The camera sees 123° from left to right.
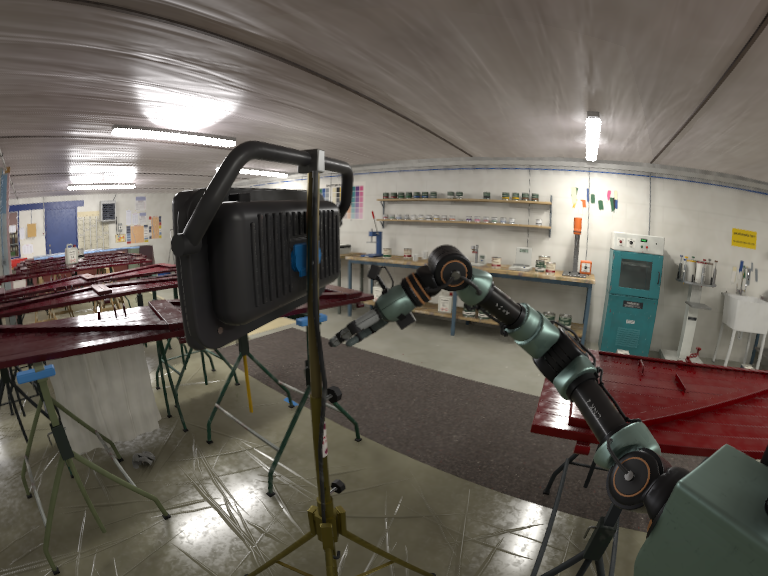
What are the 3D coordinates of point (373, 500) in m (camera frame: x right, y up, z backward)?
(-0.054, -1.088, -1.605)

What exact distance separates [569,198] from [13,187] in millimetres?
8737

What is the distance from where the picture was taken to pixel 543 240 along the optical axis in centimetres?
421.0

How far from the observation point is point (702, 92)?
1.300m

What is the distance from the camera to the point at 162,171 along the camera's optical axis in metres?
4.971

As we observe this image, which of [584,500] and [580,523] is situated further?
[584,500]

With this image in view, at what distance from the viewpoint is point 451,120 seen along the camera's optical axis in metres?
2.900

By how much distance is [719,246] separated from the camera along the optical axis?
2.949m

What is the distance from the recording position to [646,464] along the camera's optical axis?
374 mm

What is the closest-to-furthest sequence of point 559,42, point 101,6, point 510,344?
point 101,6
point 559,42
point 510,344

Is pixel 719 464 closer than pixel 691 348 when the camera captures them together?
Yes

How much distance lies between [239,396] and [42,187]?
246.01 inches

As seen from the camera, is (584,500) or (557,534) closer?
(557,534)

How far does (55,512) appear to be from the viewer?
101.0 cm

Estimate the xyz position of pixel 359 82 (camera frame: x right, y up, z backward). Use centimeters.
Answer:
(-16.4, 137.2, -210.8)

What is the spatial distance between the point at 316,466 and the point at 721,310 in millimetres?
4909

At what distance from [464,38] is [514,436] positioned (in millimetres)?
2404

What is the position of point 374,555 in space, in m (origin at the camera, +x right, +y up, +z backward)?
(-0.041, -1.154, -1.239)

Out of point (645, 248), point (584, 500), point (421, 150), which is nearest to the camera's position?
point (584, 500)

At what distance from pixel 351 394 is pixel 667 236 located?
4.016 m

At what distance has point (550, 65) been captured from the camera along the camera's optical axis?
5.159ft

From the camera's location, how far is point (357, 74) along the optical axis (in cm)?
197.0

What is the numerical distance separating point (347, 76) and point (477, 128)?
1.558 metres
